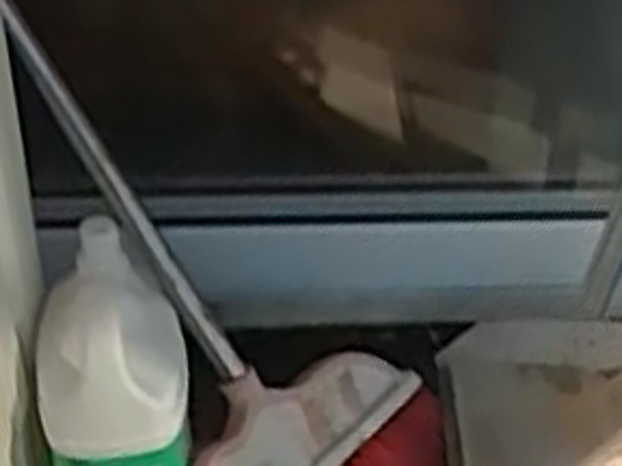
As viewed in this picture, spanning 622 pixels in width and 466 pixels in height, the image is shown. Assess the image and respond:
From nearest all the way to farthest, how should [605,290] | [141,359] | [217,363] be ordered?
[141,359], [217,363], [605,290]

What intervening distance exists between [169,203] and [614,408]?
0.409m

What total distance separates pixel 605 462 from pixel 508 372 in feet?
0.379

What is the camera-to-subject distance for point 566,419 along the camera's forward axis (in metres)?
1.149

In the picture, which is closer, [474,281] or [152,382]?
[152,382]

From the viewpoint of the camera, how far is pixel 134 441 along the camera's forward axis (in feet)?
2.984

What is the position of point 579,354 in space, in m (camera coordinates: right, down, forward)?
(0.225, 0.102, 1.190)

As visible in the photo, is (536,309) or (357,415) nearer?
(357,415)

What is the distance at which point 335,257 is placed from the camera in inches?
47.86

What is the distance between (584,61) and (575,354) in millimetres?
254

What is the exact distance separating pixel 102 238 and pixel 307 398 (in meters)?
0.180

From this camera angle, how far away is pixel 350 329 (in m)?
1.250

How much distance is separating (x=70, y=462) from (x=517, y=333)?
0.424 meters

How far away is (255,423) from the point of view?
0.985 meters

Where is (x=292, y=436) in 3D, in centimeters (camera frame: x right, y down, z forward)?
(-1.3, 14.0, 99.1)

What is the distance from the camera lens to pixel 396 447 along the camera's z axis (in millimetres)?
1065

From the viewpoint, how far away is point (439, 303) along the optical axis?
4.067ft

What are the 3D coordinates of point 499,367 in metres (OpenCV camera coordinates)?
(0.156, 0.112, 1.183)

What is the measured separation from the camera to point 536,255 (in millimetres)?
1216

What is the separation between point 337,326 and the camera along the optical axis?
4.111ft

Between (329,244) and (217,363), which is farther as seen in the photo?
(329,244)

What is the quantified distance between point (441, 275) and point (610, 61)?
22.8cm

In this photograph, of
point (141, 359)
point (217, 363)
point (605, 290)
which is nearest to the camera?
point (141, 359)
